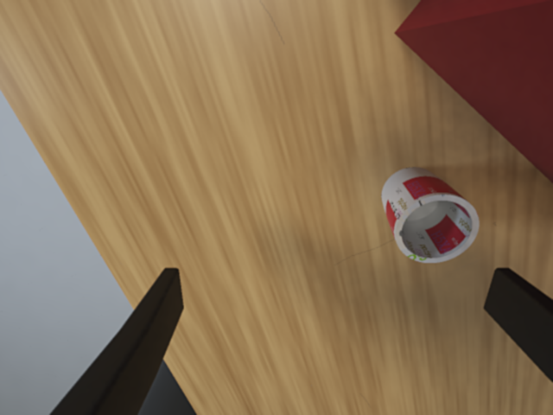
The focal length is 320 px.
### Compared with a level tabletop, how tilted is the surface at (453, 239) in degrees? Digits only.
89

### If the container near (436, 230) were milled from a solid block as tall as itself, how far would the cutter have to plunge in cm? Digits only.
3

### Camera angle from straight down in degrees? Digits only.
27

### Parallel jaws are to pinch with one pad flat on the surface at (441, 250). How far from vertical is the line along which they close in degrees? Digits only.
89

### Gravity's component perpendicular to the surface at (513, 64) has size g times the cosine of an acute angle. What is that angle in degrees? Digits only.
90

